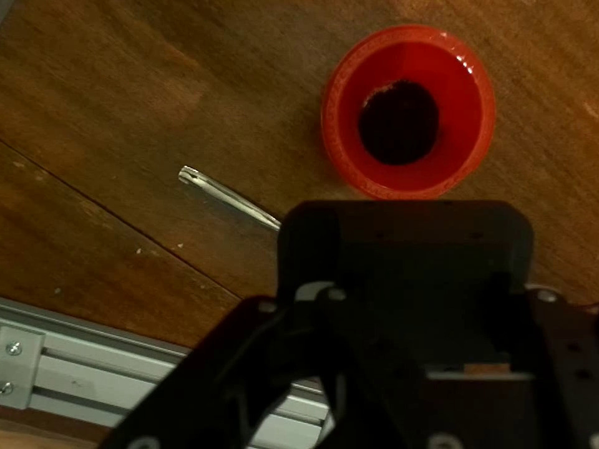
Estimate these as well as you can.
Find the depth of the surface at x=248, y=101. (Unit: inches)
16.9
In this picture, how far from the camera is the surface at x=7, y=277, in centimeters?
46.0
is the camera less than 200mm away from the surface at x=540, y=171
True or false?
False.
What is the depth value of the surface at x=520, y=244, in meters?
0.139
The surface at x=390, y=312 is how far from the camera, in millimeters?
141
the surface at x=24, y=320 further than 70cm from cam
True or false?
False.
